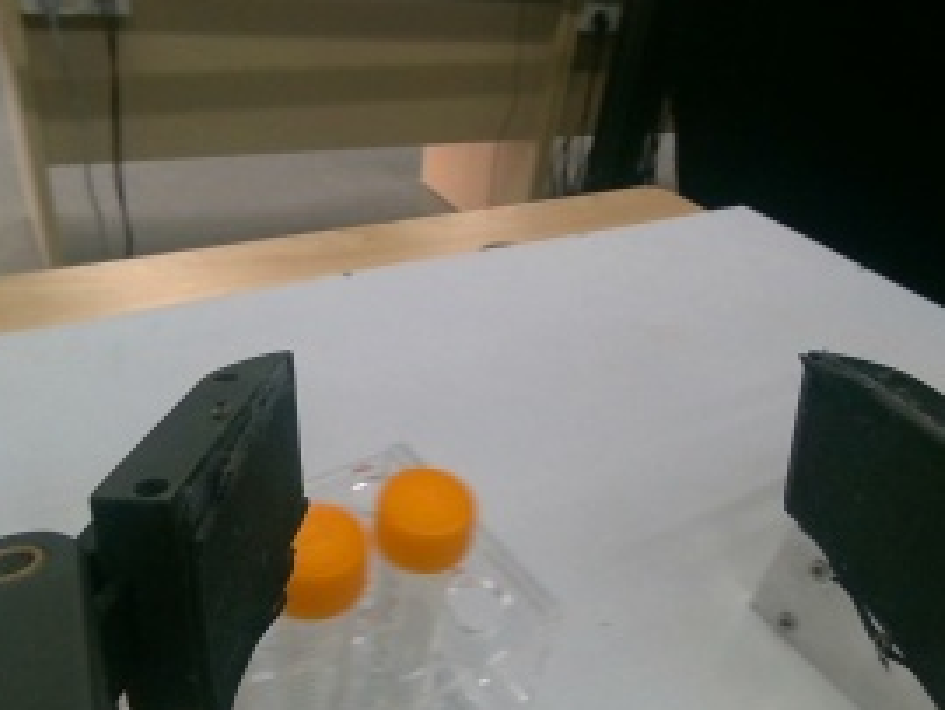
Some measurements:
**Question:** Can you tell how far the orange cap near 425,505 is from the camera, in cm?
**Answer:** 15.4 cm

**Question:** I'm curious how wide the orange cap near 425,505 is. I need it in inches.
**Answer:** 0.8 in

